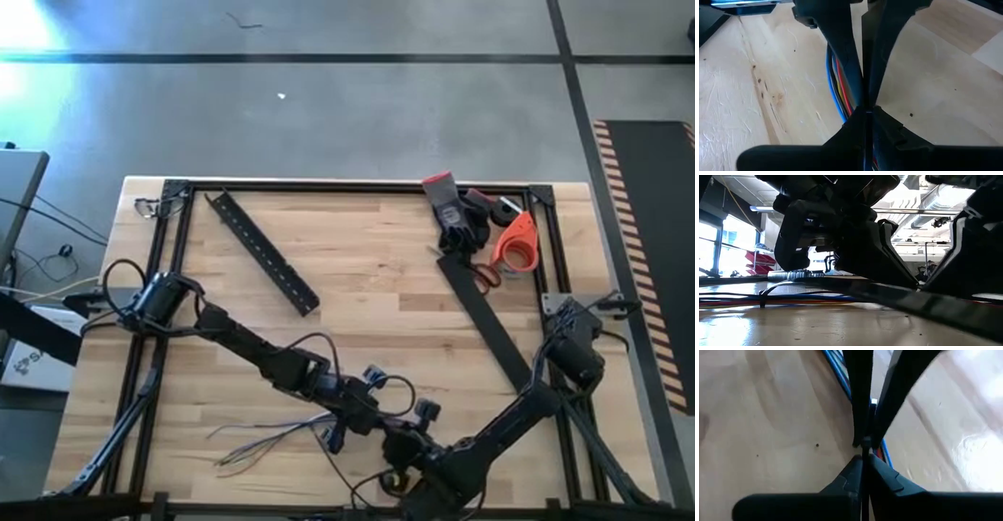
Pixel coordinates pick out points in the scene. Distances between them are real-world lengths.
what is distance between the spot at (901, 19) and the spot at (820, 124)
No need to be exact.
10 cm
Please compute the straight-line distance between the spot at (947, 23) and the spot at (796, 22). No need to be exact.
18 cm
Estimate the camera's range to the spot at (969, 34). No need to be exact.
14 cm
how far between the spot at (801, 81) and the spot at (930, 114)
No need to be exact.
12 cm
